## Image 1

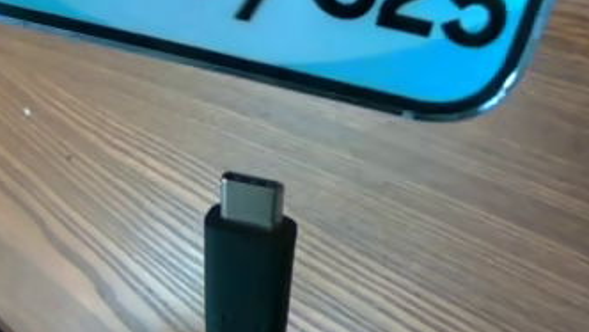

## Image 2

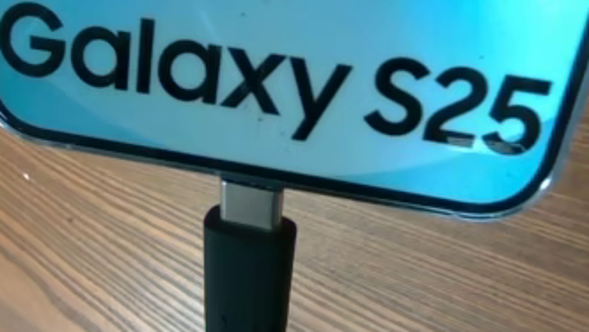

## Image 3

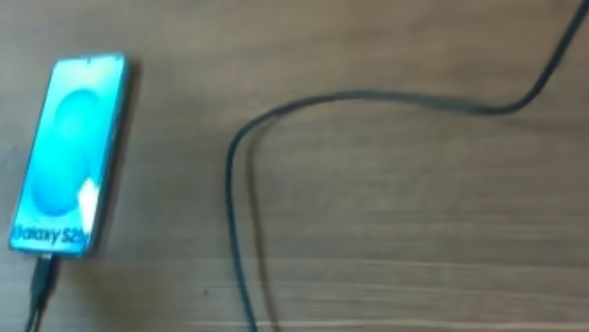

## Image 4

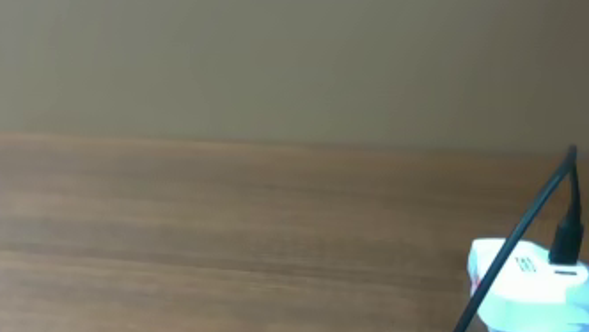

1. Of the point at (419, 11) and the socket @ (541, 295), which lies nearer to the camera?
the socket @ (541, 295)
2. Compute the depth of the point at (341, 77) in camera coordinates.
60.8 centimeters
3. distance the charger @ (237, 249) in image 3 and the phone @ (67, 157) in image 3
14.7 centimeters
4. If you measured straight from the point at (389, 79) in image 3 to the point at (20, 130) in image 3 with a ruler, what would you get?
27.5 centimeters
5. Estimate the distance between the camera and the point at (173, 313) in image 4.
38.1 centimeters
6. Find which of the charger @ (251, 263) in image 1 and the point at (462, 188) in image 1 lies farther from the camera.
the point at (462, 188) in image 1
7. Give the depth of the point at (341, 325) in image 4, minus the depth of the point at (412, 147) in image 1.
9.6 centimeters
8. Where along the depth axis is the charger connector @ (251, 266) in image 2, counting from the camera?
8.0 centimeters
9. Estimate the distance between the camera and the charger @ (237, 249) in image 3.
32.9 centimeters
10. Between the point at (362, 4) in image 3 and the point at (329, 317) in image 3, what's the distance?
19.1 centimeters
